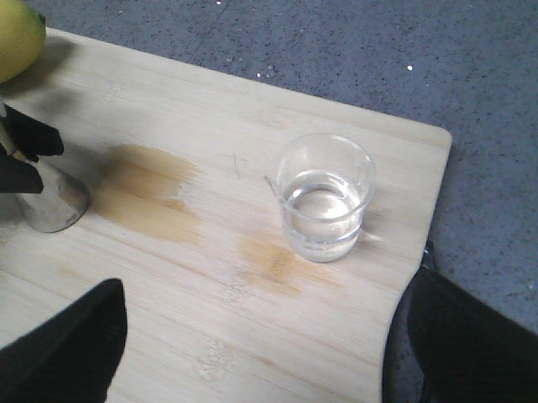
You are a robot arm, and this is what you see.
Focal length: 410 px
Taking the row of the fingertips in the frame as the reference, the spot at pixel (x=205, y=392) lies below it.
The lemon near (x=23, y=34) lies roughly 30 cm from the fingertips.
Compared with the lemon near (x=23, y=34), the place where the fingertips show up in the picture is lower.
